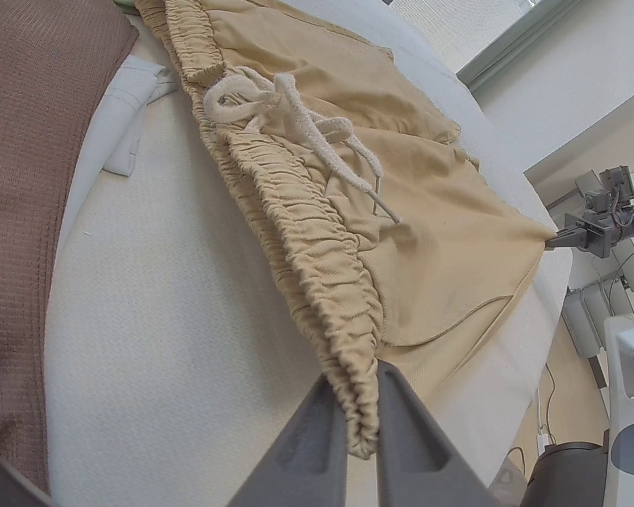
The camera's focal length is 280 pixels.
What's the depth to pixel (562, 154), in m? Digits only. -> 1.482
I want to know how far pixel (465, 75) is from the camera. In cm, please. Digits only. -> 157.4
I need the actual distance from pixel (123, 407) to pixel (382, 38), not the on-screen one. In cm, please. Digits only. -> 74.7
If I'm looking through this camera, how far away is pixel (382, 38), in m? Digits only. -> 0.532
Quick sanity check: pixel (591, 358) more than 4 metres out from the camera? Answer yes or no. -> no
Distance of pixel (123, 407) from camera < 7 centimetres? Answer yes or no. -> no
